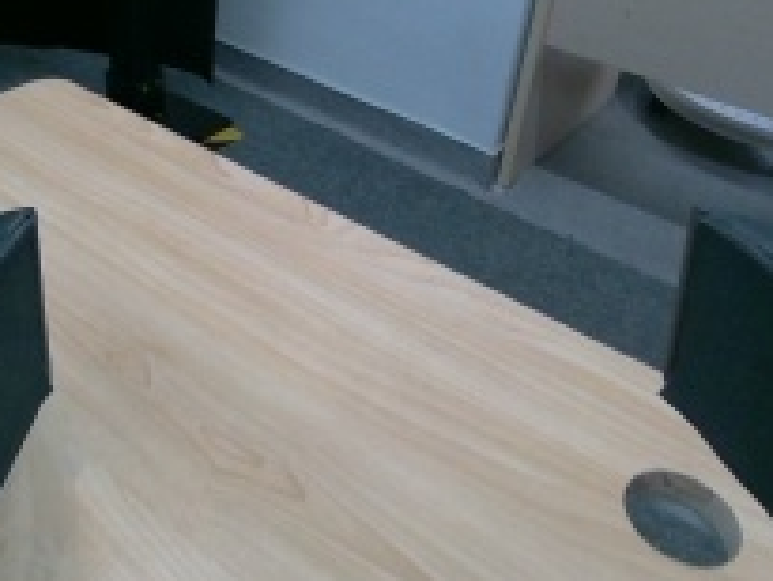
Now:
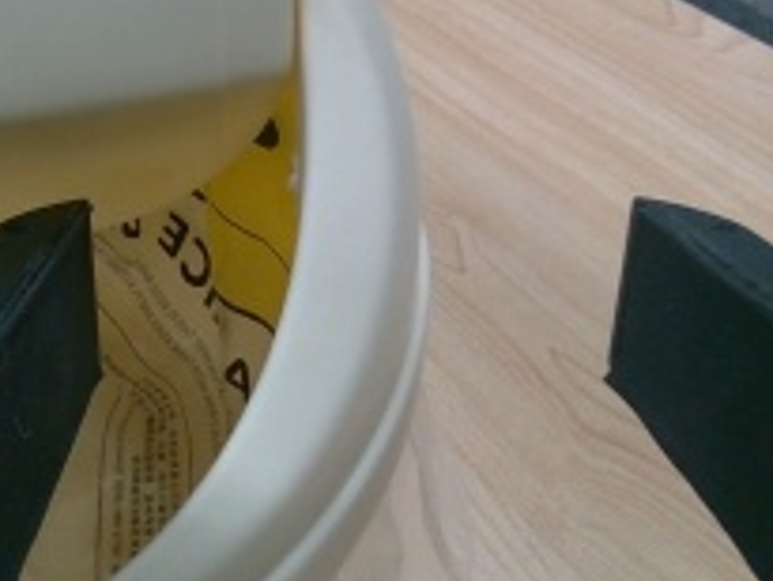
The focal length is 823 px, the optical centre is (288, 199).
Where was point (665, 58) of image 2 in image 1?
[300, 241]
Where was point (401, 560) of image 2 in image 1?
[89, 559]
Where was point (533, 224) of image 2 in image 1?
[199, 351]
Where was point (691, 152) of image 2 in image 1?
[308, 299]
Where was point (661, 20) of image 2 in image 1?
[301, 217]
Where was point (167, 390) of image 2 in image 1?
out of view
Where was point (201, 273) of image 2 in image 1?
out of view
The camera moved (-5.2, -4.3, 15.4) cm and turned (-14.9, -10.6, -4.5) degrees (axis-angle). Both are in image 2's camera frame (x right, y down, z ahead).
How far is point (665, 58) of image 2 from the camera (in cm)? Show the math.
Match in image 1: (300, 241)
Lens distortion: small
Without the rotation = (300, 241) rotated by (14.9, 10.6, 4.5) degrees = (462, 30)
Disparity in x = 462 - 665 = -203 px
Pixels from centre = 462 - 288 = 174 px
Depth = (focal length * move right - pixels from centre * move ahead) / disparity = (823 * (-5.2) - 174 * 15.4) / (-203) = (-4279.6 - 2679.6) / (-203) = -6959.2 / (-203) = 34.3 cm
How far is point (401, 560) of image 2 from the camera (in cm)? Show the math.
Match in image 1: (89, 559)
Lens distortion: small
Without the rotation = (89, 559) rotated by (14.9, 10.6, 4.5) degrees = (237, 310)
Disparity in y = 310 - 560 = -250 px
Pixels from centre = 310 - 199 = 111 px
Depth = (focal length * move down - pixels from centre * move ahead) / disparity = (823 * (-4.3) - 111 * 15.4) / (-250) = (-3538.9 - 1709.4) / (-250) = -5248.3 / (-250) = 21.0 cm
